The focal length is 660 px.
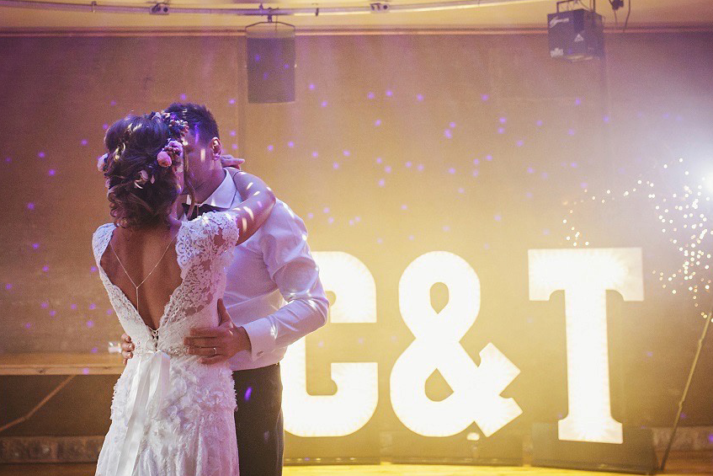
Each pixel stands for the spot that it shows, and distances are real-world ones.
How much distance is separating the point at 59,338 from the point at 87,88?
181 centimetres

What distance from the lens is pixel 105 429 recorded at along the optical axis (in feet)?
15.5

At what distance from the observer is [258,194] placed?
1931 millimetres

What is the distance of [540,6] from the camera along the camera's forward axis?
4.47 m

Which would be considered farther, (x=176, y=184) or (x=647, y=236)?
(x=647, y=236)

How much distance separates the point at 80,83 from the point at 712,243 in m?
4.67

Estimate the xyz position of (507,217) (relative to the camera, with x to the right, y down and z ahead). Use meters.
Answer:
(1.12, -0.15, 4.89)

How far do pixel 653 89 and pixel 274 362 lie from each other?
13.5 ft

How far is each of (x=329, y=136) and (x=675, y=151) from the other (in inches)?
101

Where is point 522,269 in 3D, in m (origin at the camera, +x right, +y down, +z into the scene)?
(1.22, 0.23, 4.87)

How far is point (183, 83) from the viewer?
4.88m

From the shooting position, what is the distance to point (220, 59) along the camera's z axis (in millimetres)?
4889

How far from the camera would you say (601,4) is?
4.46 meters

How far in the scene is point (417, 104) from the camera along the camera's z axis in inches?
194

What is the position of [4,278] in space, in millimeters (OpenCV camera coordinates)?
(-2509, 287, 4803)

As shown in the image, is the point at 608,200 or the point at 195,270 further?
the point at 608,200

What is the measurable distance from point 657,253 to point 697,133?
0.96m

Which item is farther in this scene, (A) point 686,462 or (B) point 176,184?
(A) point 686,462

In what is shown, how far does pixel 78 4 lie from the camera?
4283mm

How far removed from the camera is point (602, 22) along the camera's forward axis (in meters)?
4.16

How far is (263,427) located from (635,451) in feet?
10.9
